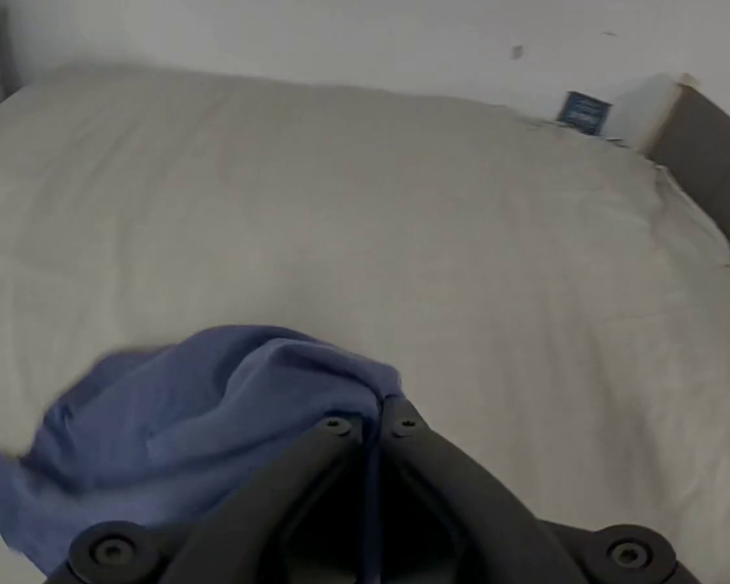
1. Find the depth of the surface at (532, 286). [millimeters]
505
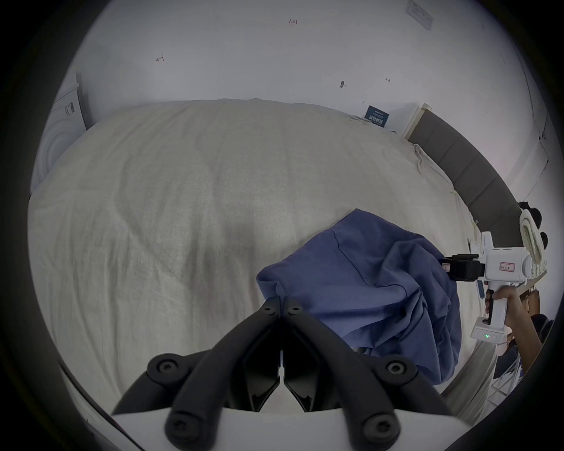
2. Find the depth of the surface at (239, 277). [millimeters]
196
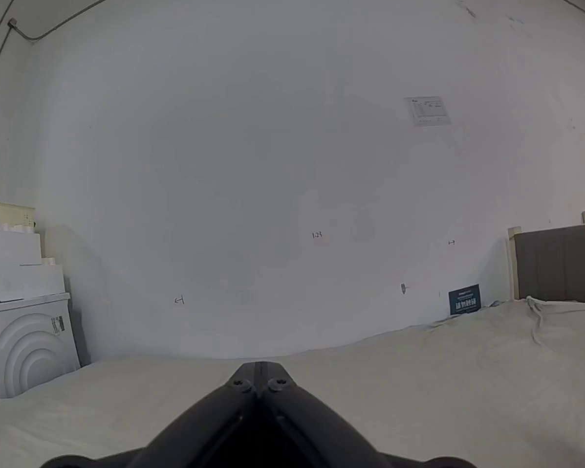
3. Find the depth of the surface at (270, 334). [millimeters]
1123
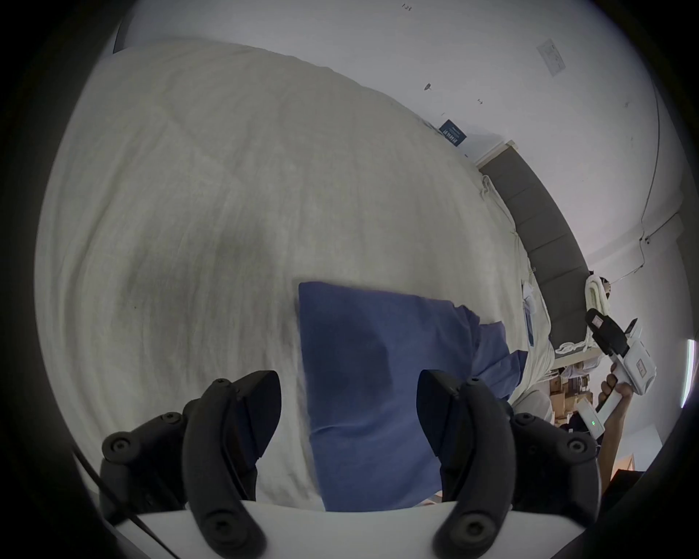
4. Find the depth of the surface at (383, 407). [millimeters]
152
